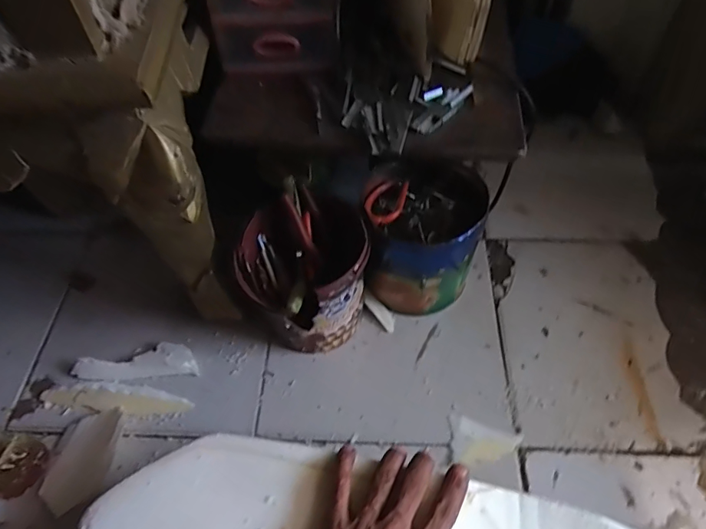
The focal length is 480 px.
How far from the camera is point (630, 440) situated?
1.775ft

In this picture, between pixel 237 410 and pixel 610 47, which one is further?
pixel 610 47

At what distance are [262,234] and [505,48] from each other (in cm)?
35.2

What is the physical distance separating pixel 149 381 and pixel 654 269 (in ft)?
2.26

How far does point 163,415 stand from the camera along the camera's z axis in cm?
56.2

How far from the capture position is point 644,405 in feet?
1.85

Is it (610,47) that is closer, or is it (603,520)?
(603,520)

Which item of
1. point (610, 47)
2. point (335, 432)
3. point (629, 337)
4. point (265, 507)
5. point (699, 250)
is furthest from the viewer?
point (610, 47)

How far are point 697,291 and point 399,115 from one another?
1.613 ft

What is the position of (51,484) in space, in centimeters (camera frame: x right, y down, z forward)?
(-32.0, 23.4, 51.0)

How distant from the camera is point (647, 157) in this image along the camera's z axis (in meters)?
0.80

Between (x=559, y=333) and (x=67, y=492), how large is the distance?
59.5cm

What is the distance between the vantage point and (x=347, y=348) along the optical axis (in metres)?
0.61

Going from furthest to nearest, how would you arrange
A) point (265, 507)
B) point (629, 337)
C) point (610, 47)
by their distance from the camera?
point (610, 47) → point (629, 337) → point (265, 507)

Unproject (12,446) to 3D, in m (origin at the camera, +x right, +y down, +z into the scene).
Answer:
(-0.335, 0.179, 0.473)

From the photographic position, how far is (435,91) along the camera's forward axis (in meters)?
0.51

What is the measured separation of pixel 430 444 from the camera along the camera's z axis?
54.4 centimetres

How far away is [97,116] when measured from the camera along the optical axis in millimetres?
365

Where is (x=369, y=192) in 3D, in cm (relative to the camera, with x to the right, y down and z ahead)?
(2.1, -9.1, 61.1)

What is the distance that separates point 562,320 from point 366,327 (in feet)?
0.84

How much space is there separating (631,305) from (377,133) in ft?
1.39

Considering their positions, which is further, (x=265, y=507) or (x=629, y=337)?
(x=629, y=337)

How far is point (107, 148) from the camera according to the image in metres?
0.38
